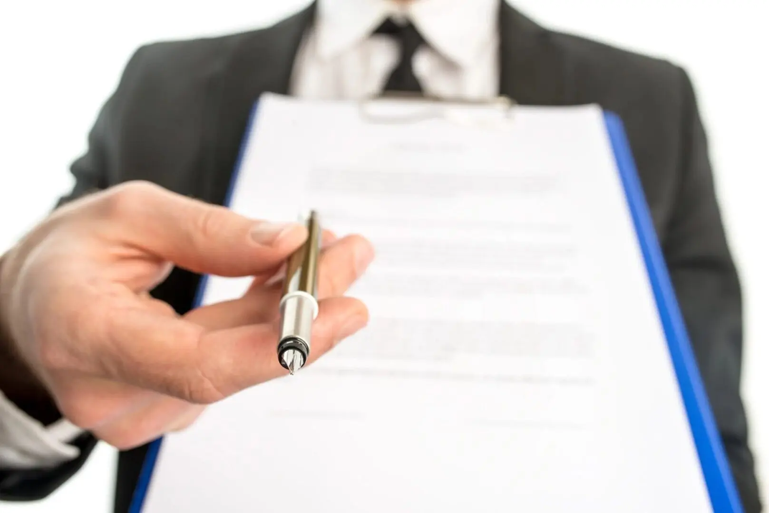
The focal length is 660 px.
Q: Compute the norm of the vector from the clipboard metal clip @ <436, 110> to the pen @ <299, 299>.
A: 26.7 cm
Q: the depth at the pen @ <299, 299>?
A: 24.3 cm
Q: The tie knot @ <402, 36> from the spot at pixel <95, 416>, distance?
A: 38.3 cm
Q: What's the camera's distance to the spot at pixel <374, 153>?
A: 43.9 cm
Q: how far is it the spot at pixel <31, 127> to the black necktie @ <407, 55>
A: 39.6 cm
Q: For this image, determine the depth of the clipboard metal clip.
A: 47.1 cm
